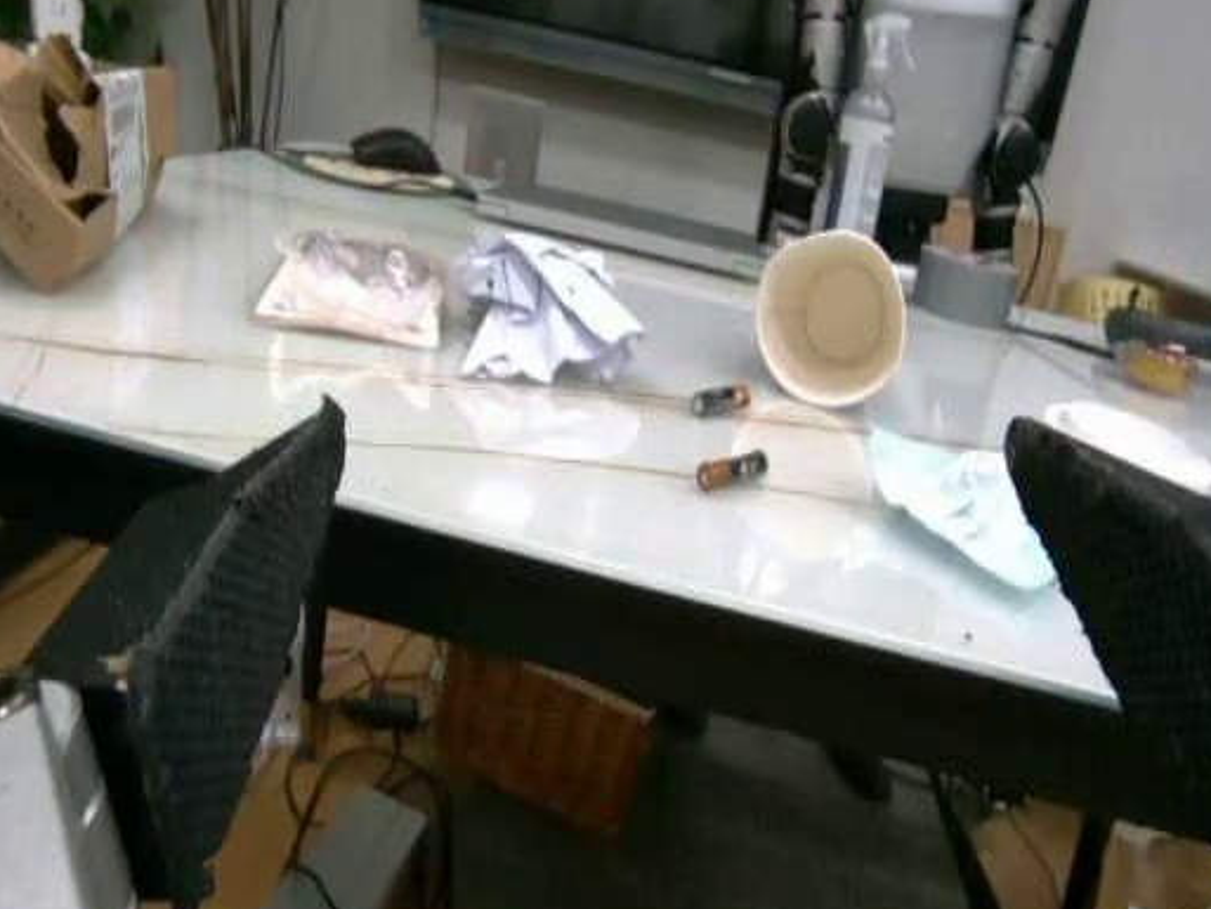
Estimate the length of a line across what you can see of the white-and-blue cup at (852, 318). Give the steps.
Physical size ~ 9.0 cm
Edges: (756, 318), (905, 318)
Apparent size = 905 - 756 = 149 px
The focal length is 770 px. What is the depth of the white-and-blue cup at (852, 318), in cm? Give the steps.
Depth = focal length * physical size / apparent size = 770 * 9.0 / 149 = 46.5 cm
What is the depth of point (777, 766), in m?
1.29
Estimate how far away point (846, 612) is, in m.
0.29
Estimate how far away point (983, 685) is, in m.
0.28
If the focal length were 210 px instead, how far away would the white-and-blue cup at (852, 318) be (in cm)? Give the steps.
Depth = focal length * physical size / apparent size = 210 * 9.0 / 149 = 12.7 cm
